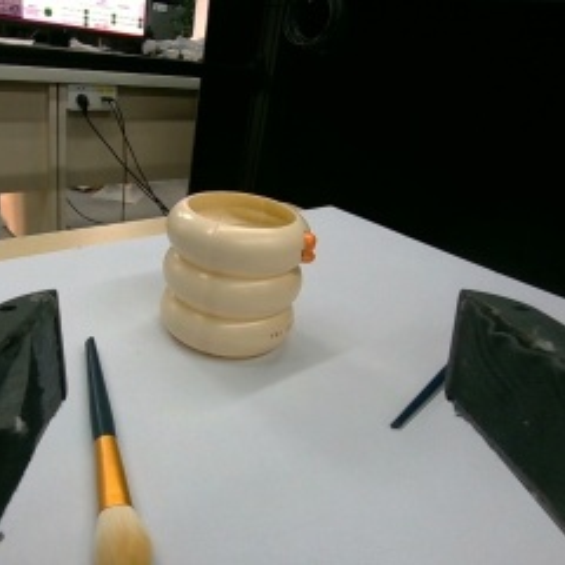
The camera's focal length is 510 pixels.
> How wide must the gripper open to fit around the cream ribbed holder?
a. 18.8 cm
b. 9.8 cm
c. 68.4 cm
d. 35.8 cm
b.
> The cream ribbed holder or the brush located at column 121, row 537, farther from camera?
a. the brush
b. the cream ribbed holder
b.
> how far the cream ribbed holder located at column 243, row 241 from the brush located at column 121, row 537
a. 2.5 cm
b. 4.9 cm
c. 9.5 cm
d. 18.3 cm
d.
